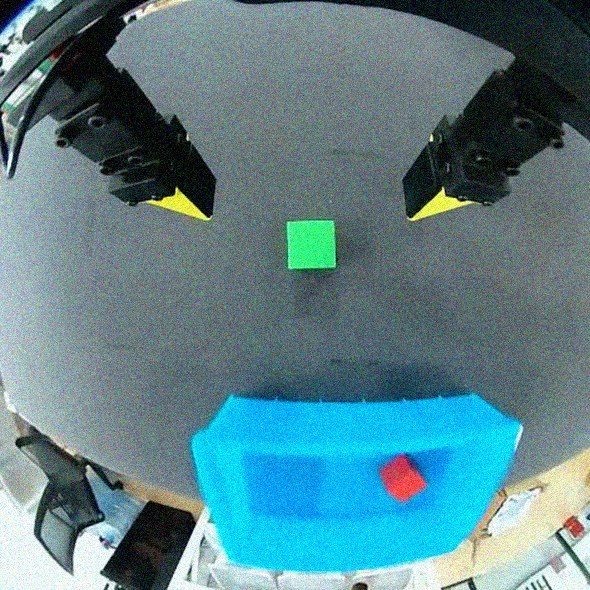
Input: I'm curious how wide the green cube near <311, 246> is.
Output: 3 cm
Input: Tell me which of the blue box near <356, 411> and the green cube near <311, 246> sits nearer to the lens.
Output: The green cube
